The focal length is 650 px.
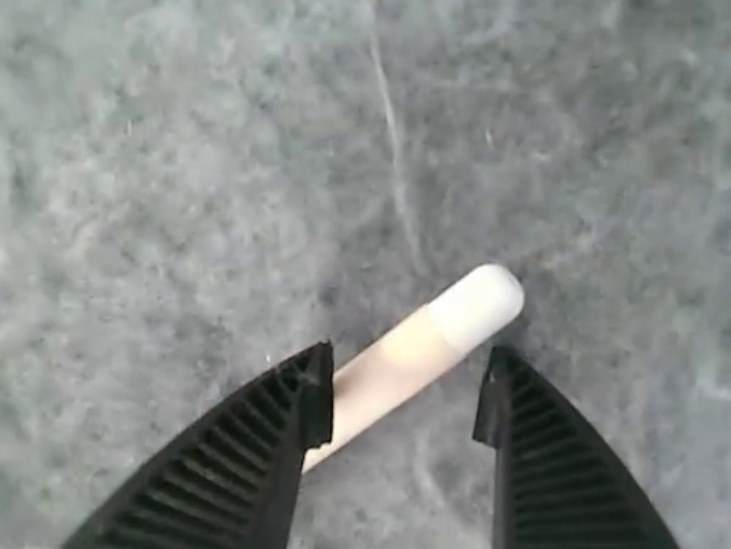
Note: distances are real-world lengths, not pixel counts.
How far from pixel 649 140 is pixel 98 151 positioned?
0.103 m

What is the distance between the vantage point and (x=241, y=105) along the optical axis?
0.121 meters

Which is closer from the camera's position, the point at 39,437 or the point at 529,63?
the point at 529,63

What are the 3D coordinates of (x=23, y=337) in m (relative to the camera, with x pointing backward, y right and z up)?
(-0.144, -0.074, -0.014)

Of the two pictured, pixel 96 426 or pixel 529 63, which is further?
pixel 96 426

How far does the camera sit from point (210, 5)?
117 mm

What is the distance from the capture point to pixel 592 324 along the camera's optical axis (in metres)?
0.116

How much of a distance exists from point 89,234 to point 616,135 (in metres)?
0.103

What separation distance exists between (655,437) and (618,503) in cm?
3.5

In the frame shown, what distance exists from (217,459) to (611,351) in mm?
70

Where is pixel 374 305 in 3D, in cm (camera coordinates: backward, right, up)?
(-12.5, 0.2, -0.6)

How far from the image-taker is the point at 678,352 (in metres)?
0.114

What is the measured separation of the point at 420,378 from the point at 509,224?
0.033 m

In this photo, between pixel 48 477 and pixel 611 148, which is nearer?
pixel 611 148

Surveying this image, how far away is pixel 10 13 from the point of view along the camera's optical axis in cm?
12.6

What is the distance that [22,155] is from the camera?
133 millimetres

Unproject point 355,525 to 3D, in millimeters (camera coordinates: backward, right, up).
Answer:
(-140, -2, -54)

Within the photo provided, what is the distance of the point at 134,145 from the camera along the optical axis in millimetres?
128

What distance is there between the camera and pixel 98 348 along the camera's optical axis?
141 millimetres

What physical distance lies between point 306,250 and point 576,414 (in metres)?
0.057

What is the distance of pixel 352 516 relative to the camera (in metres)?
0.140
